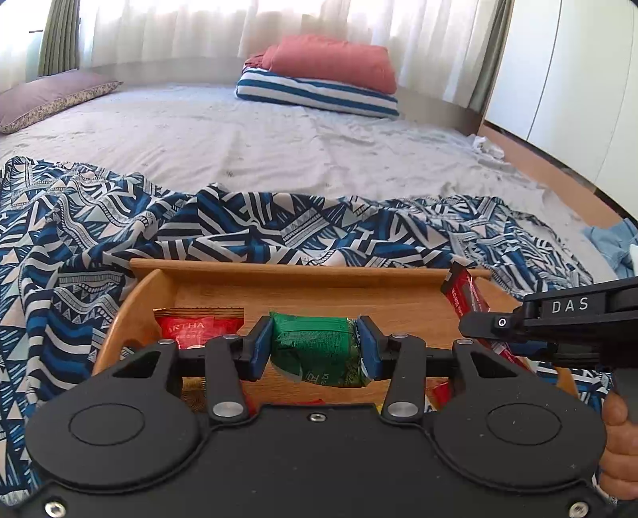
| grey bedsheet pixel | x=239, y=135 |
| Euclidean the green snack packet @ x=317, y=350–point x=388, y=356 (cm) | 4 |
| camera depth of the wooden tray @ x=303, y=271 (cm) | 25 |
